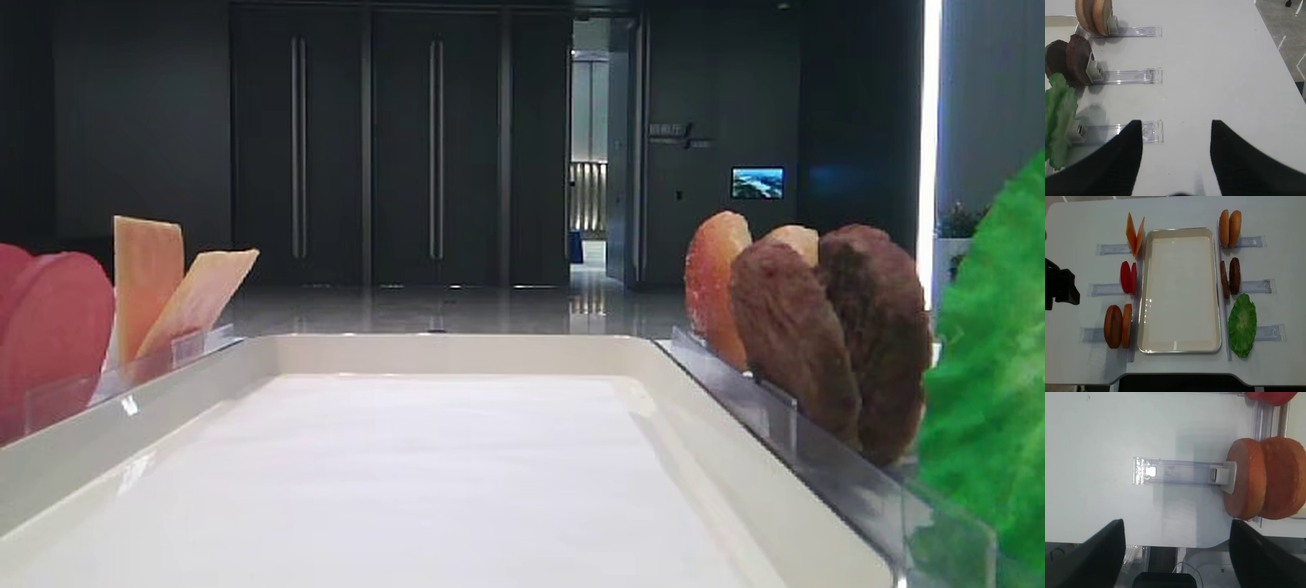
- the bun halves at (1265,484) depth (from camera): 7.6 in
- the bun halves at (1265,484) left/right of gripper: right
